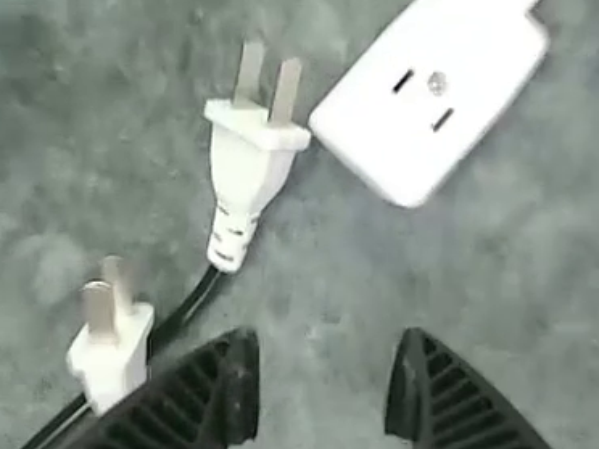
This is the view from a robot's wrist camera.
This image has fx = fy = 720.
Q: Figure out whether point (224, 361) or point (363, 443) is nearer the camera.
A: point (224, 361)
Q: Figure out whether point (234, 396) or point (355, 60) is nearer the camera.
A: point (234, 396)
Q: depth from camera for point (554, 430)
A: 19.2 centimeters
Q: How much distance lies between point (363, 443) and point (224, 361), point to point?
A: 8.2 centimeters
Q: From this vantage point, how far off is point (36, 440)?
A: 18.6 centimeters
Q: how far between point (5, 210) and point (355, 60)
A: 9.1 centimeters
